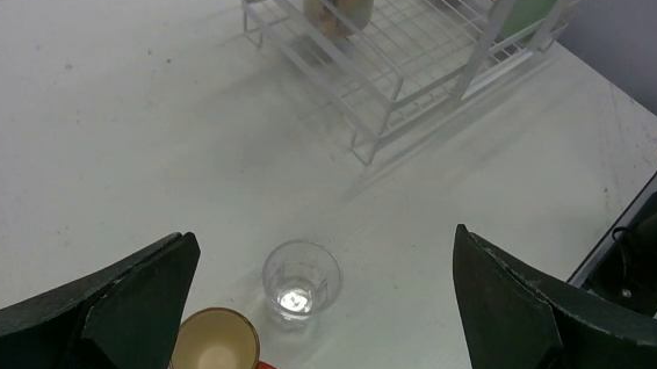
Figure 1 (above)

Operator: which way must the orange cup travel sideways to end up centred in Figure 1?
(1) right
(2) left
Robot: 1
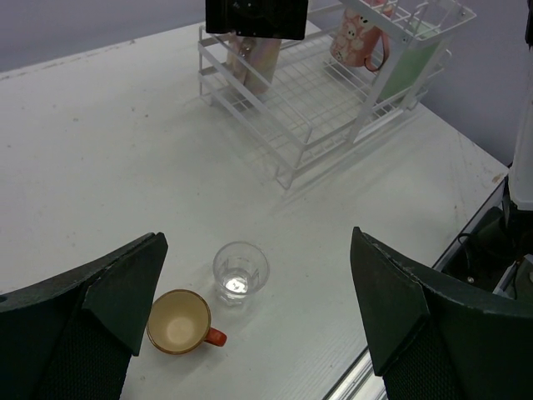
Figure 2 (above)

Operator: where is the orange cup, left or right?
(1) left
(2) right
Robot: 1
